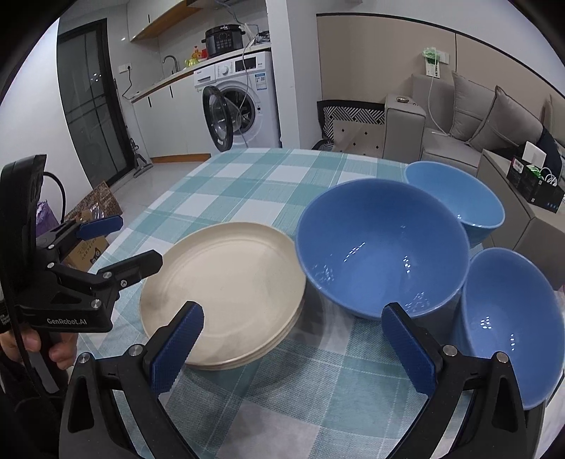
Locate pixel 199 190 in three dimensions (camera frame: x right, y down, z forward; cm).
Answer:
(-21.5, -12.3, 45.6)

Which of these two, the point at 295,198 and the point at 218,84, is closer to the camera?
the point at 295,198

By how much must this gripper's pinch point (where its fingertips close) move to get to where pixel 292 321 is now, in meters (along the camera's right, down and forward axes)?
(-0.001, 0.033, 0.056)

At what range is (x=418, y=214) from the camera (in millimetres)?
216

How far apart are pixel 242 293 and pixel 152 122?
240.4 centimetres

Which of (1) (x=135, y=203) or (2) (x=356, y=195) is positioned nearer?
(2) (x=356, y=195)

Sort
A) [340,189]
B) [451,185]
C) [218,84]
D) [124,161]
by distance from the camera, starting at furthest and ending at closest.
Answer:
[124,161]
[218,84]
[451,185]
[340,189]

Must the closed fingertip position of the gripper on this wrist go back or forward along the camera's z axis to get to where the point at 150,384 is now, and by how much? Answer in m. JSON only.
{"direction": "back", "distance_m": 0.078}

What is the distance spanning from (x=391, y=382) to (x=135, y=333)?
30.8 cm

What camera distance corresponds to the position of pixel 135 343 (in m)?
0.203

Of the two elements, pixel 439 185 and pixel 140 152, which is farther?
pixel 140 152

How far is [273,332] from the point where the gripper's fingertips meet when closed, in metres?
0.080

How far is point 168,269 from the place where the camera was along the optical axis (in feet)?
0.857

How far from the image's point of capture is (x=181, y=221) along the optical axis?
37.5 centimetres

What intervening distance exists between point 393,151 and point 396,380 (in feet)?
3.199

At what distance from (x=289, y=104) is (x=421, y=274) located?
1279mm

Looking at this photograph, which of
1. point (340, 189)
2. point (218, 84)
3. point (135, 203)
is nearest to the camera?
point (340, 189)

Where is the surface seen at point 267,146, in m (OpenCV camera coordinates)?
(-0.171, -0.657, 1.346)

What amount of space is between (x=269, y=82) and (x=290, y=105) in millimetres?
204

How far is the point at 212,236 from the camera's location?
29.8 cm

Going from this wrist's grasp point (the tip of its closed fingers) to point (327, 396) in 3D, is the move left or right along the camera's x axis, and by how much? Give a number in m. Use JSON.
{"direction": "right", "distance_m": 0.031}

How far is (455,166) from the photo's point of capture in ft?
2.437

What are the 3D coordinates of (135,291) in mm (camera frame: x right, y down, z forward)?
(-243, 73, 262)

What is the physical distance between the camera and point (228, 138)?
1.117m

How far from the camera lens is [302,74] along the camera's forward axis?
3.451ft

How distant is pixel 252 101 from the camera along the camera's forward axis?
3.706 feet

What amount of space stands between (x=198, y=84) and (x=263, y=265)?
157.2cm
